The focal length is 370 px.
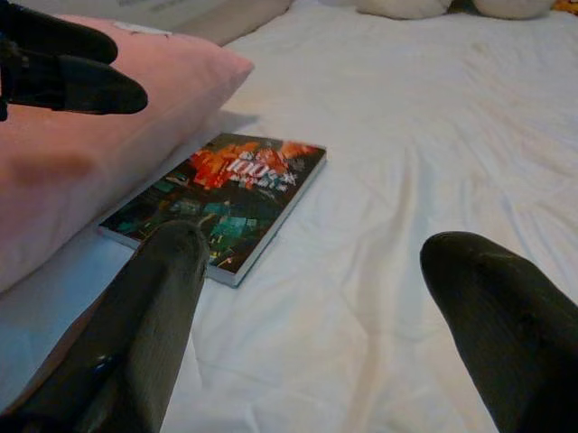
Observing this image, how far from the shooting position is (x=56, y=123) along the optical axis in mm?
275

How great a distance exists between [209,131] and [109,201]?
0.195 m

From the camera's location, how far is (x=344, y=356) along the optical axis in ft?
0.792

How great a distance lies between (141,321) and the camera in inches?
2.41

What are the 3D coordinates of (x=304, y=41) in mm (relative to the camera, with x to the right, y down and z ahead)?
(37, -389, 825)

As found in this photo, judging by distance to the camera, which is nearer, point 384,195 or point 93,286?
point 93,286

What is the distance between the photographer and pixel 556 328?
0.060m

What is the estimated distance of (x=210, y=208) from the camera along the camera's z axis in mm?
340

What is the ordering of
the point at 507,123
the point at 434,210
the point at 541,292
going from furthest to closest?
the point at 507,123
the point at 434,210
the point at 541,292

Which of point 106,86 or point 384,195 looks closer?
point 106,86

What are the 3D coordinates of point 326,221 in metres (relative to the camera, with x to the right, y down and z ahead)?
(0.035, 0.006, 0.342)

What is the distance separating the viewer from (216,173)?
15.27 inches

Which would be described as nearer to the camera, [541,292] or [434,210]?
[541,292]

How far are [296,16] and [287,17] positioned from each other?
2.7 cm

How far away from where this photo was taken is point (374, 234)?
325mm

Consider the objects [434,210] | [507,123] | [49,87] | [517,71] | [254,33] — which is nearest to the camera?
[49,87]

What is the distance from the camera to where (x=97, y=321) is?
6.0 centimetres

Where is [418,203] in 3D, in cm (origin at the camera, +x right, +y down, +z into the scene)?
(12.7, -1.1, 36.0)

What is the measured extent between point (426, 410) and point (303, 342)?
0.274ft

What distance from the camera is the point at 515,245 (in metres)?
0.311

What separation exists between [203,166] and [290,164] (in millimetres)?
94

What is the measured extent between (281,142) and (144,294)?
0.379 meters

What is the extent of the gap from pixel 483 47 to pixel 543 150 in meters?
0.438
